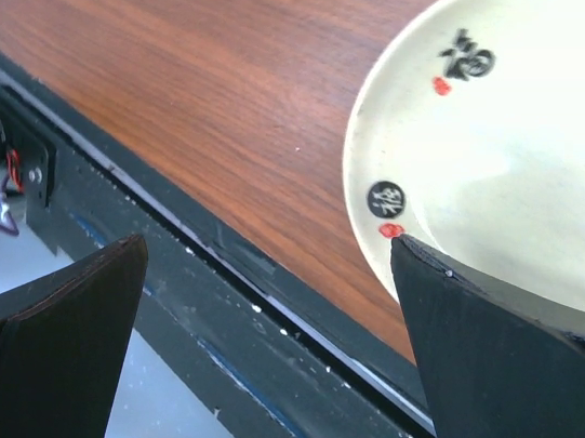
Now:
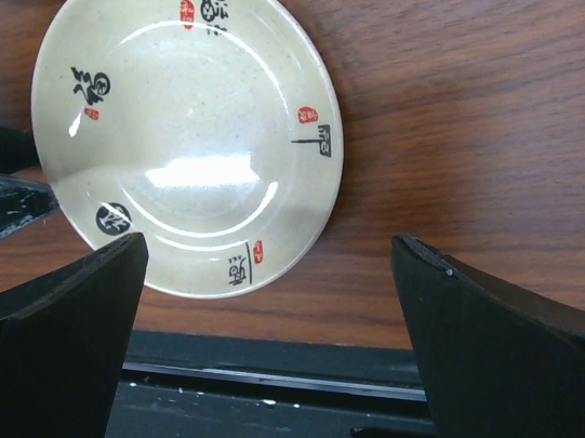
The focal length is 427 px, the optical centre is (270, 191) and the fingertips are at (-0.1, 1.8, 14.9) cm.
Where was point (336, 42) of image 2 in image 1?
out of view
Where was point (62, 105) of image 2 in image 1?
[416, 60]
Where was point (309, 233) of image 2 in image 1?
out of view
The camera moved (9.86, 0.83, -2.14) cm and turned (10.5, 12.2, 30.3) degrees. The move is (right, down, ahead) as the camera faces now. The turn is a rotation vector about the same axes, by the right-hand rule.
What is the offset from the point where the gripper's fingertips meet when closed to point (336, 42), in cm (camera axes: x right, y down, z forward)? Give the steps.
In image 1: out of view, so can't triangulate
Depth ≈ 17.0 cm
Right of the camera = (x - centre x) * depth / focal length = (336 - 270) * 17.0 / 427 = 2.6 cm
Down from the camera = (y - centre y) * depth / focal length = (42 - 191) * 17.0 / 427 = -5.9 cm
Offset = (right, down, depth) - fingertips = (2.6, -5.9, 17.0) - (-0.1, 1.8, 14.9) = (2.7, -7.7, 2.1) cm
Between the fingers? no
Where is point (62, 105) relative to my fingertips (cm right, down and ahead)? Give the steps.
In image 1: (416, 60)
Lens distortion: small
Corrected for the turn = (416, 60) rotated by (-10.5, -12.2, -30.3) degrees = (261, 113)
Parallax in x = 261 - 62 = 199 px
Pixels from centre = 261 - 270 = -9 px
Depth = (focal length * move right - pixels from centre * move ahead) / parallax = (427 * 9.86 - (-9) * (-2.14)) / 199 = (4210.22 - 19.26) / 199 = 4190.96 / 199 = 21.1 cm
Right of the camera = (x - centre x) * depth / focal length = (62 - 270) * 21.1 / 427 = -10.3 cm
Down from the camera = (y - centre y) * depth / focal length = (105 - 191) * 21.1 / 427 = -4.2 cm
Offset = (right, down, depth) - fingertips = (-10.3, -4.2, 21.1) - (-0.1, 1.8, 14.9) = (-10.2, -6.0, 6.2) cm
Between the fingers? no
